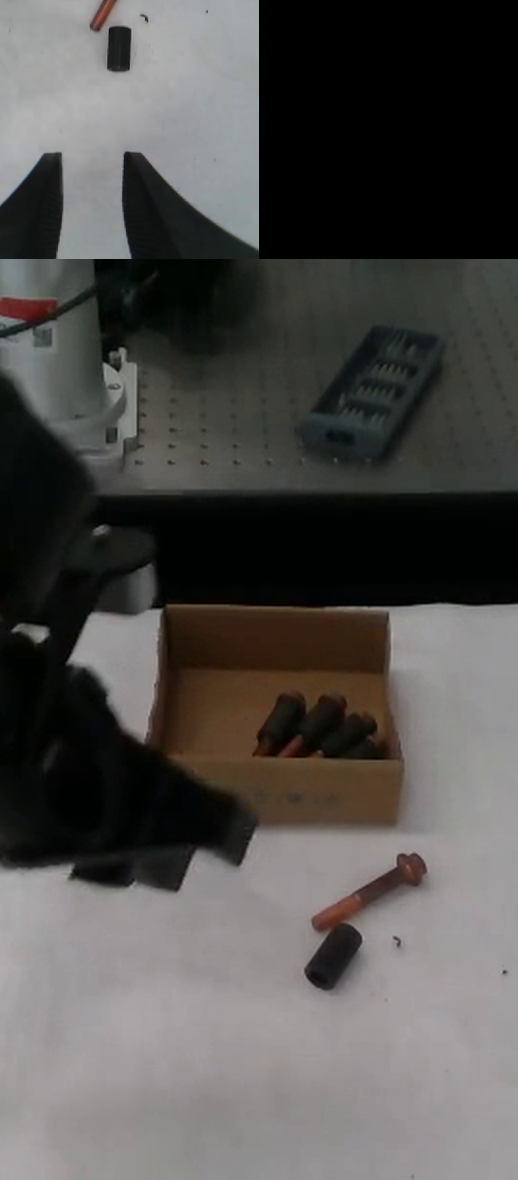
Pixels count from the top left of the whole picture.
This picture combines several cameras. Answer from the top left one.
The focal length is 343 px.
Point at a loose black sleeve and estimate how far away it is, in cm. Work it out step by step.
Pixel: (120, 48)
Edges: (118, 71), (120, 26)
Span in the image = sqrt((120 - 118)^2 + (71 - 26)^2) = 45 px
Physical span ≈ 3.3 cm
Depth = focal length * physical span / span in the image = 343 * 3.3 / 45 = 25.2 cm
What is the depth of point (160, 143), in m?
0.266
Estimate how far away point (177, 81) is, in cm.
27.6
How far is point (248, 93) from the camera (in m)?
0.290
